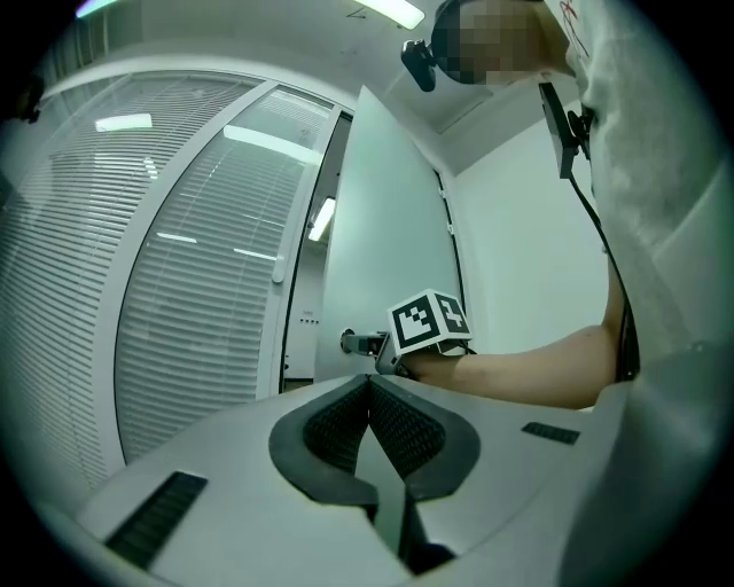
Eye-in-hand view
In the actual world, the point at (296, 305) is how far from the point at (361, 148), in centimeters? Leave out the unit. 352.6
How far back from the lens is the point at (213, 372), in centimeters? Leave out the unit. 29.9
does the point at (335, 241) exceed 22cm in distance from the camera Yep.
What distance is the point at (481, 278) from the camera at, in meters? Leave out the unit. 1.006
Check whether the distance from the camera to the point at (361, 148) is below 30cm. Nope.
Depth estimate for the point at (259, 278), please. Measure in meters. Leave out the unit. 0.401
